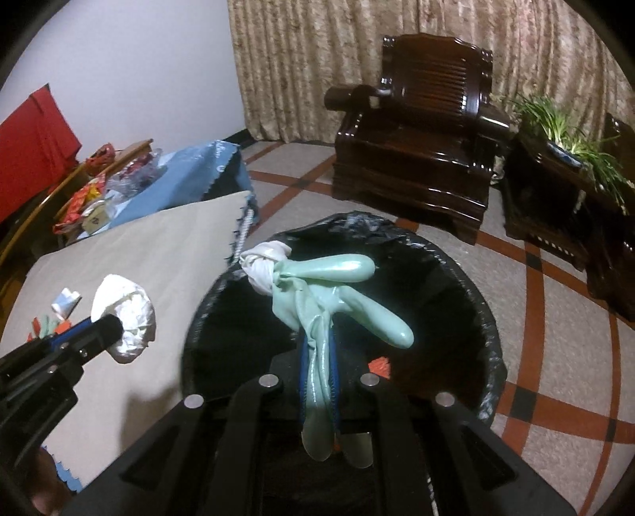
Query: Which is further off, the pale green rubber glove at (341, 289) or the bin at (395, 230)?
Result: bin
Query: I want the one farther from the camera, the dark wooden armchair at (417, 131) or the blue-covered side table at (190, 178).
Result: dark wooden armchair
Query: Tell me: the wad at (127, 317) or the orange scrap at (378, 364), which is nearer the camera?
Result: wad
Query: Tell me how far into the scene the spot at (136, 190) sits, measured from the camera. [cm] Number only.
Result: 64.8
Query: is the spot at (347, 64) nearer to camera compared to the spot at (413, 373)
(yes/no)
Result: No
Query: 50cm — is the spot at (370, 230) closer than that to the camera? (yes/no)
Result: Yes
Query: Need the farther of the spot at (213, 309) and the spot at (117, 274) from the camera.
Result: spot at (117, 274)
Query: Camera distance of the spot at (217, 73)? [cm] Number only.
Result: 161.4
